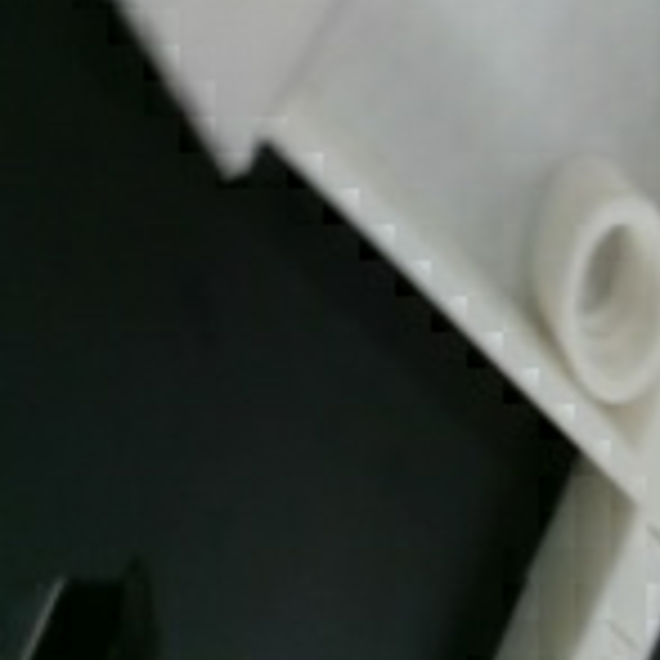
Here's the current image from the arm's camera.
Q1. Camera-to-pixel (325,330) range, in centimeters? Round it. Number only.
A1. 20

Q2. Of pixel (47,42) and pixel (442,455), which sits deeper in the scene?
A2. pixel (442,455)

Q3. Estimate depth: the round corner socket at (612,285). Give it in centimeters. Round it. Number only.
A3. 19

